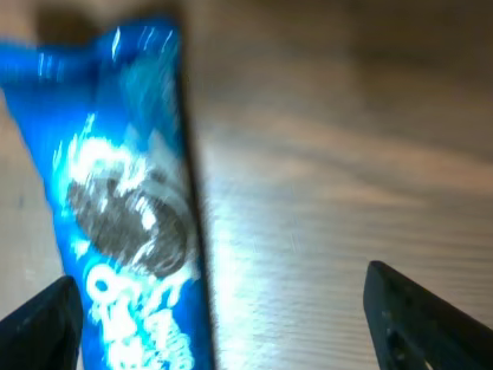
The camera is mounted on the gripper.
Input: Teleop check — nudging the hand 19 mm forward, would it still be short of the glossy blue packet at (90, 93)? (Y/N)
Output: Y
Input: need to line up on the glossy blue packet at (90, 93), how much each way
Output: left: 38 mm; up: 41 mm
